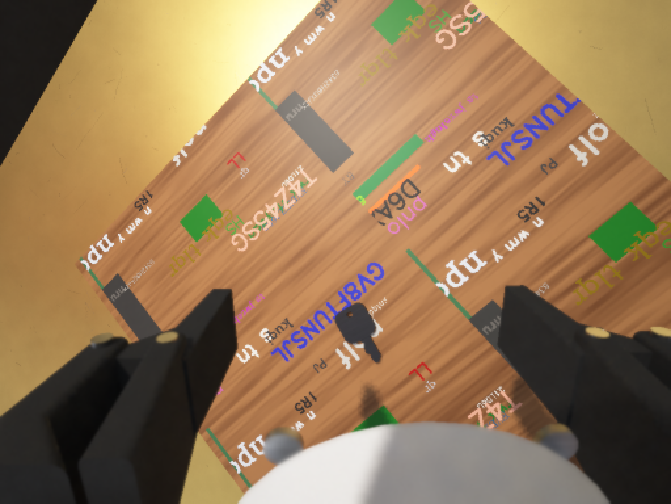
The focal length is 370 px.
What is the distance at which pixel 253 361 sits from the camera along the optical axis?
274 mm

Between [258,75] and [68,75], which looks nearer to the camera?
[258,75]

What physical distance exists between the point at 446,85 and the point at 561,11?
81 mm

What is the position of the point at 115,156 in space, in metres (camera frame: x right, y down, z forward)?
(-0.178, -0.077, 0.304)

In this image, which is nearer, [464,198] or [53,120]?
[464,198]

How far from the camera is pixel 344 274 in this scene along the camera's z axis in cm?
26.1

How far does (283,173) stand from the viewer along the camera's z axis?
0.272m

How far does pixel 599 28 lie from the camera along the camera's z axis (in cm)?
23.1

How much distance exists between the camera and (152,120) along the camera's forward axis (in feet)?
0.974

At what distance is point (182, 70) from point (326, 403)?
27.4 cm

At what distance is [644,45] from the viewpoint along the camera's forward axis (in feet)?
0.742

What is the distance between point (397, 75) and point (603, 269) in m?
0.180

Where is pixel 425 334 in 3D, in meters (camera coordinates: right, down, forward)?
(0.060, 0.054, 0.249)

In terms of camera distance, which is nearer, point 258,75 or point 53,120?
point 258,75

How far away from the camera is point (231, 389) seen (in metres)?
0.278

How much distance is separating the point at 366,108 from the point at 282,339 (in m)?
0.173

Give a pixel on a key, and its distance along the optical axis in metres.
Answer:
(358, 328), 0.255 metres

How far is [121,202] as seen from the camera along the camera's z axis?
0.991ft
